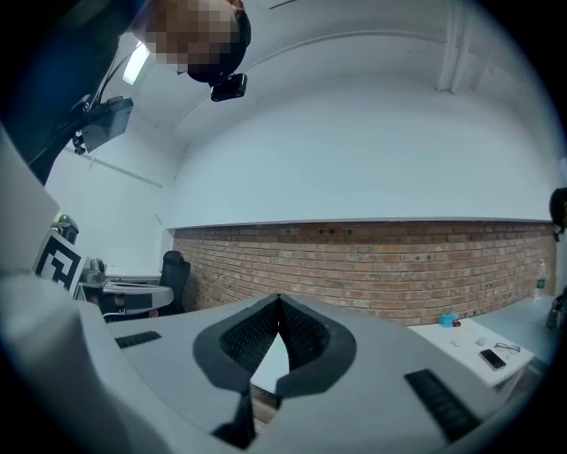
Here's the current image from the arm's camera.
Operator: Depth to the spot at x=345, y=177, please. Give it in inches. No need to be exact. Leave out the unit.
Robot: 30
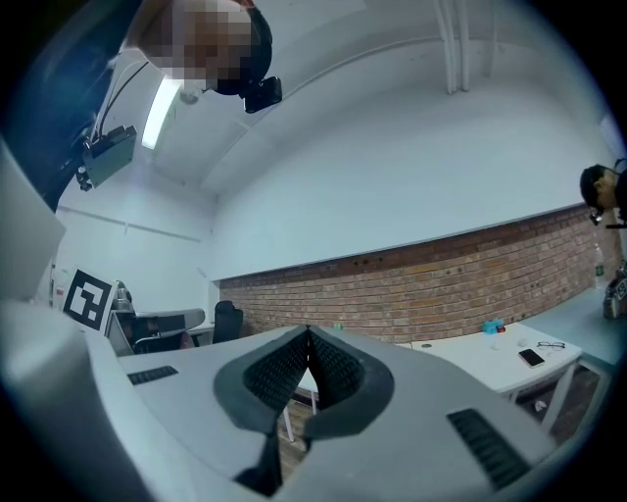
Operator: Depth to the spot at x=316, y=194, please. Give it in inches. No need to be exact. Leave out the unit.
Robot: 50
